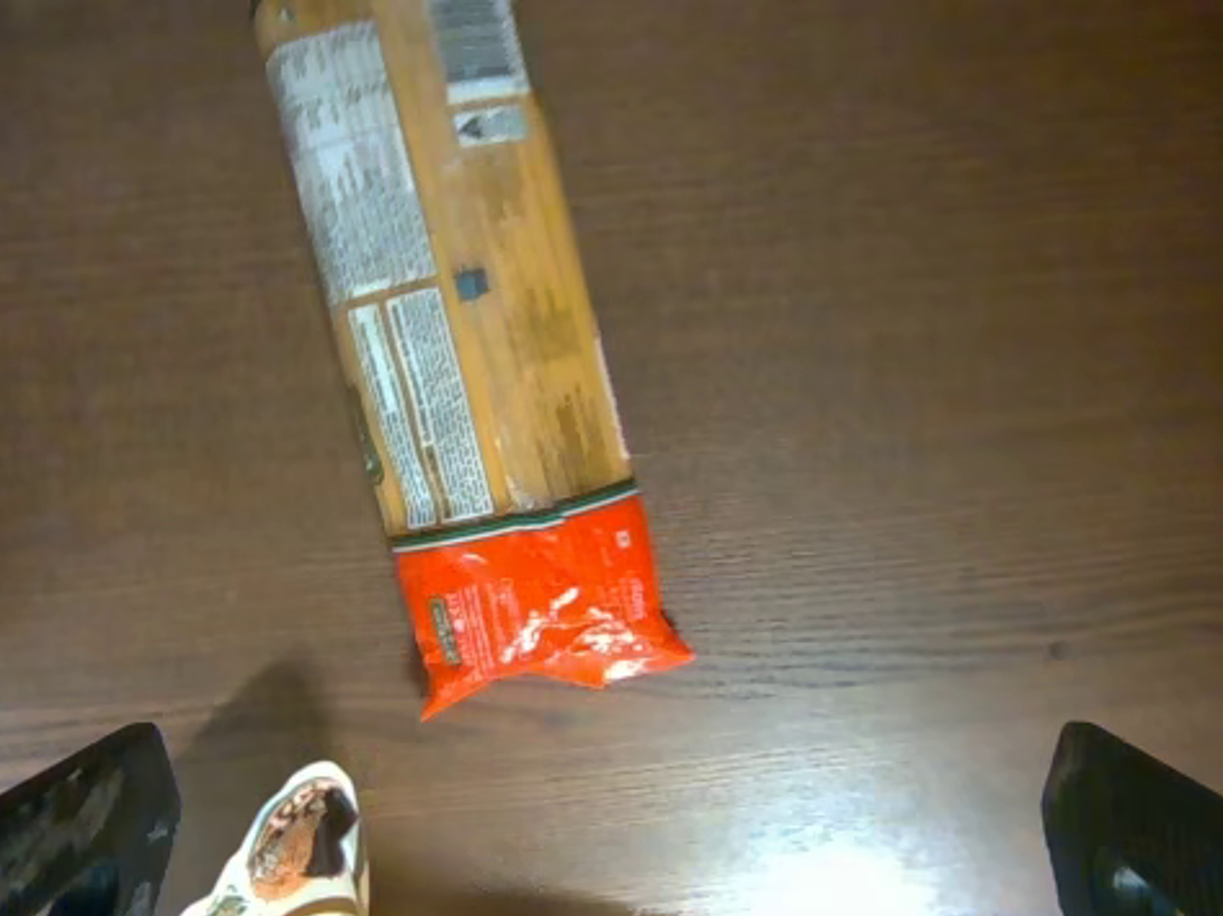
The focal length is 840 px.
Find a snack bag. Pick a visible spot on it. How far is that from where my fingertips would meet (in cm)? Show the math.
Where the fingertips would meet: at (617, 769), depth ≈ 9.5 cm
Snack bag: at (424, 163), depth ≈ 26.4 cm
Ahead = object depth − fingertip depth = 26.4 − 9.5 = 16.9 cm
Right of the fingertips ≈ -6.1 cm
Down from the fingertips ≈ -12.9 cm
Total distance = √(ahead² + right² + down²) = √(16.9² + (-6.1)² + (-12.9)²) = 22.1 cm
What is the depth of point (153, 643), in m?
0.300
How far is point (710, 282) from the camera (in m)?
0.305
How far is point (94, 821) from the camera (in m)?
0.078
